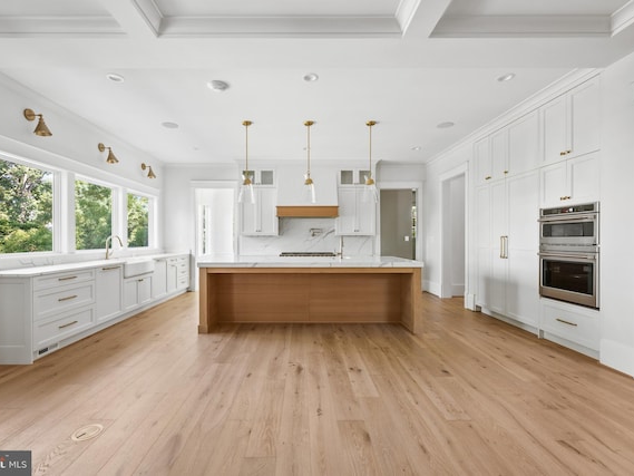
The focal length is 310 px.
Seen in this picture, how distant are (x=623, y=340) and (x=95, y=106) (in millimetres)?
5585

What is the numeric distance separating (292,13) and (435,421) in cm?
276

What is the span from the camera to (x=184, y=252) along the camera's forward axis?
6.33 metres

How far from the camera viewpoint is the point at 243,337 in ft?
11.1

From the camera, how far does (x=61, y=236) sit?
3.78m

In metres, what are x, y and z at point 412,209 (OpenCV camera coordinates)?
(2.31, -0.70, 7.65)

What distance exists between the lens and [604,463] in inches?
59.5

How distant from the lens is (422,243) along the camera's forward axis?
646 cm

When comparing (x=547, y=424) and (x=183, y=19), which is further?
(x=183, y=19)

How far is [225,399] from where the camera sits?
2053 mm

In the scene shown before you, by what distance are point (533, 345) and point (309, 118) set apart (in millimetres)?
3529

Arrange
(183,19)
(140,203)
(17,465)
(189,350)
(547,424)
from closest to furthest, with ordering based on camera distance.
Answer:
(17,465)
(547,424)
(183,19)
(189,350)
(140,203)

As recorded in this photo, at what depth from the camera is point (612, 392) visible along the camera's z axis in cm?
220

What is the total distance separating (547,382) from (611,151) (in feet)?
6.36

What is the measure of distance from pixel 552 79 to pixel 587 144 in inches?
29.1

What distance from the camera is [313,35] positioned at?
2.19 meters

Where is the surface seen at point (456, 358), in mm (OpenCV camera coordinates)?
(1233, 1066, 2813)

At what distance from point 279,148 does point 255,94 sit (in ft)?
6.79

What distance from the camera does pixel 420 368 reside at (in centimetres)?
259

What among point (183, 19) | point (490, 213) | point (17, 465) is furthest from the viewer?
point (490, 213)

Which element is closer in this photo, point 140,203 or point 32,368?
point 32,368

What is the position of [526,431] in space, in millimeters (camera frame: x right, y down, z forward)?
(1148, 1063, 1748)
